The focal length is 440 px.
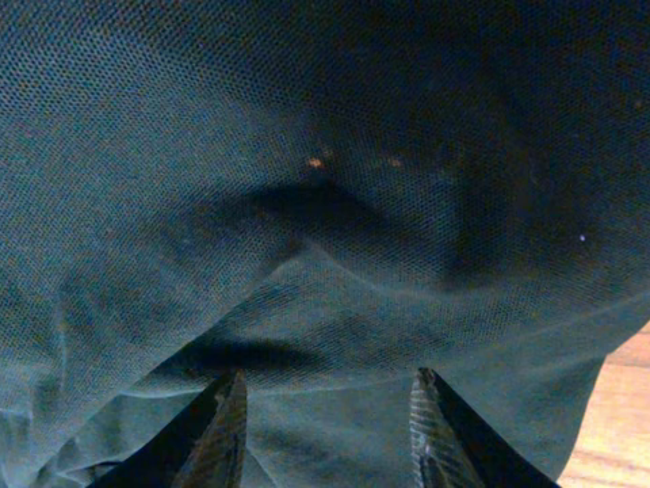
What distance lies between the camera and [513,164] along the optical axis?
0.381ft

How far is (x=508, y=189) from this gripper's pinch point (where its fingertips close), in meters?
0.07

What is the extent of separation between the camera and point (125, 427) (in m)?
0.19

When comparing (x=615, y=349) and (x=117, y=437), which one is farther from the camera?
(x=117, y=437)

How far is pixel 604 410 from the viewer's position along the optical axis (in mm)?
181

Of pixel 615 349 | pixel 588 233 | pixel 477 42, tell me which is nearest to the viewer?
pixel 477 42

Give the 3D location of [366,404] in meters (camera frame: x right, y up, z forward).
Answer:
(0.017, -0.065, 0.179)

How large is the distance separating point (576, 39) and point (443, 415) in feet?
0.30

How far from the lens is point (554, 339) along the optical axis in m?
0.15

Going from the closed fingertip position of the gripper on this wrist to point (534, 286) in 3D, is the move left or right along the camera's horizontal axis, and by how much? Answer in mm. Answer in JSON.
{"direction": "right", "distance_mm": 61}

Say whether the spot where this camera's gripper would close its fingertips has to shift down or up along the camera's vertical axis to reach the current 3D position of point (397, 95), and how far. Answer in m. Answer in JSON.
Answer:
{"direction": "up", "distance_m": 0.070}

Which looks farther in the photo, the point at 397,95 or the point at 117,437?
the point at 117,437

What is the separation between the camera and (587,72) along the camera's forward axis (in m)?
0.11

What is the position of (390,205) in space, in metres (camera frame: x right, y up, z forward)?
(0.017, 0.010, 0.115)

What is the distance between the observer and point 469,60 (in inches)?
4.14

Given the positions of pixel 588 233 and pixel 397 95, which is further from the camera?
pixel 588 233

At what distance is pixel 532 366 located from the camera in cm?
16.2

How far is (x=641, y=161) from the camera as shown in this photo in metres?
0.12

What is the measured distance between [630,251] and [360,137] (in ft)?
0.29

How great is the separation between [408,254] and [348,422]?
0.10 metres

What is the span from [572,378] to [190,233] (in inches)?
5.94

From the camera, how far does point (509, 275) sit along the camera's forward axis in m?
0.13

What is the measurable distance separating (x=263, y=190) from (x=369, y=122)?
3.2 centimetres

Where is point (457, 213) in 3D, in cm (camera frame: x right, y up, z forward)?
(3.5, 0.8, 11.6)

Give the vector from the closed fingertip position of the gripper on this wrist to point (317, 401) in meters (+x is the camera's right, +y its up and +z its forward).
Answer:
(-0.004, -0.029, 0.082)

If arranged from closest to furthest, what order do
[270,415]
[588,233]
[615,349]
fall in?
[588,233] < [615,349] < [270,415]

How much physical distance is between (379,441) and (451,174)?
5.14 inches
